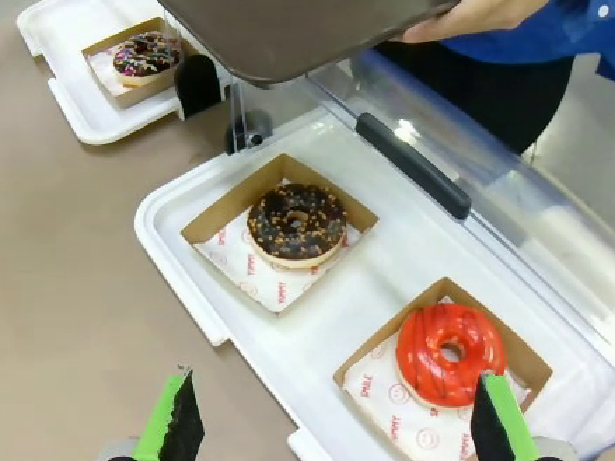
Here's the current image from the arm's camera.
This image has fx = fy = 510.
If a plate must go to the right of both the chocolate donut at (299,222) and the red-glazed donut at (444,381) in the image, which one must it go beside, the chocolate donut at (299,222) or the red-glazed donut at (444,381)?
the red-glazed donut
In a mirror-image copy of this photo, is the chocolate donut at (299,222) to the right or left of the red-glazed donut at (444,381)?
right
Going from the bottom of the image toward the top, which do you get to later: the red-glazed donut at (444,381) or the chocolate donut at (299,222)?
the chocolate donut
